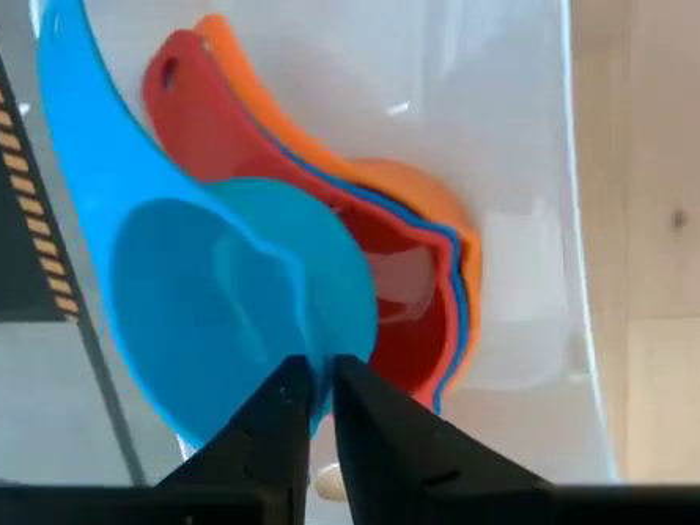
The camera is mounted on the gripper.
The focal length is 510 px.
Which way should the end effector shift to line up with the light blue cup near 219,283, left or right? left
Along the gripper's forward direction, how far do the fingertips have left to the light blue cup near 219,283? 2.7cm
